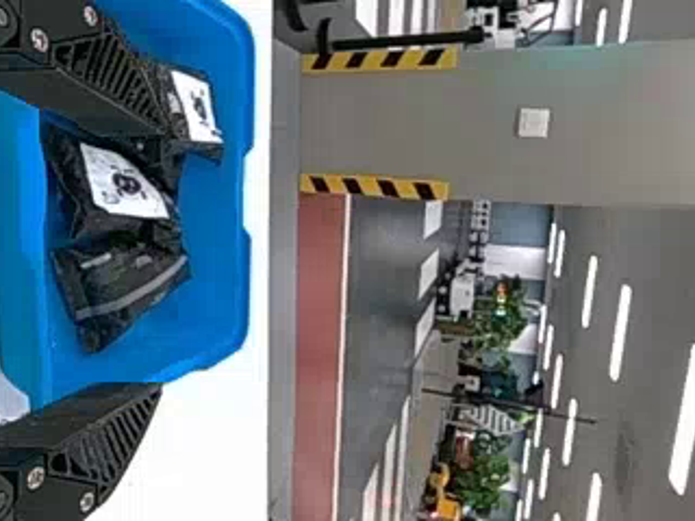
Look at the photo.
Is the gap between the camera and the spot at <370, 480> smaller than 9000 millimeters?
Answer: Yes
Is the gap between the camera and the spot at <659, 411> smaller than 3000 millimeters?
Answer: No
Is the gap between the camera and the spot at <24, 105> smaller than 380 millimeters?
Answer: Yes
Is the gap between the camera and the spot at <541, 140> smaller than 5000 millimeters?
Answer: Yes
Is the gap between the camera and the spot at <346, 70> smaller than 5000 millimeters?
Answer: Yes
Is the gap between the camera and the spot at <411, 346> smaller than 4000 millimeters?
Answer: No
